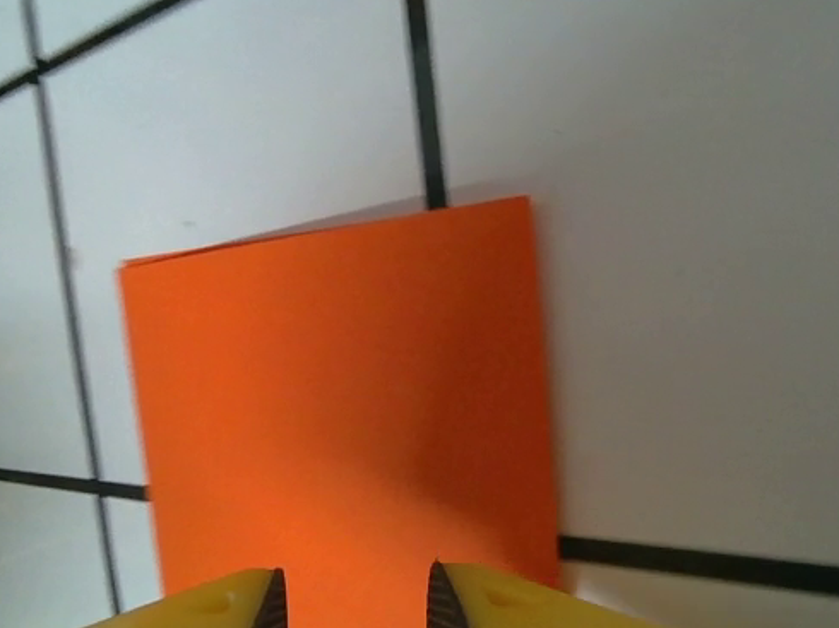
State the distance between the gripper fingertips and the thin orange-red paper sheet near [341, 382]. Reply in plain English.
Straight-line range from the fingertips to the thin orange-red paper sheet near [341, 382]: 37 mm.
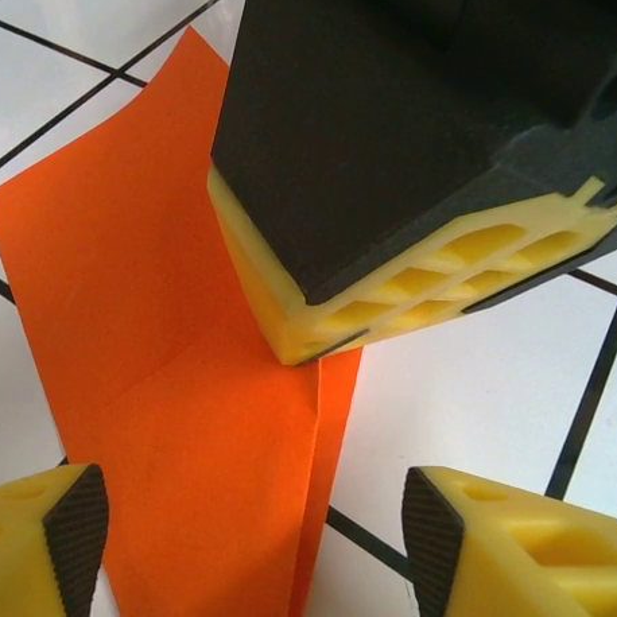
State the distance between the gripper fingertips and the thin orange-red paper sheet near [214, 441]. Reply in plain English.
Straight-line range from the fingertips to the thin orange-red paper sheet near [214, 441]: 40 mm.
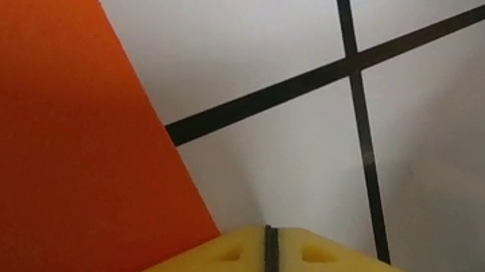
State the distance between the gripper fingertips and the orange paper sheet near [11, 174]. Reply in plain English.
Straight-line range from the fingertips to the orange paper sheet near [11, 174]: 47 mm.
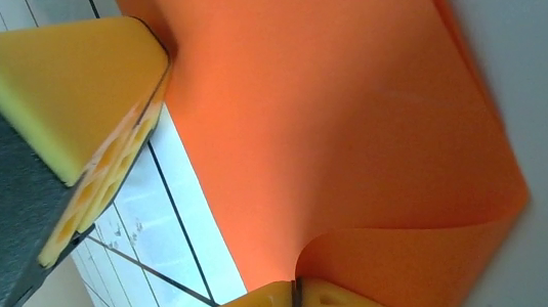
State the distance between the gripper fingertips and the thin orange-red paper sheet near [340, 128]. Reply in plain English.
Straight-line range from the fingertips to the thin orange-red paper sheet near [340, 128]: 44 mm.
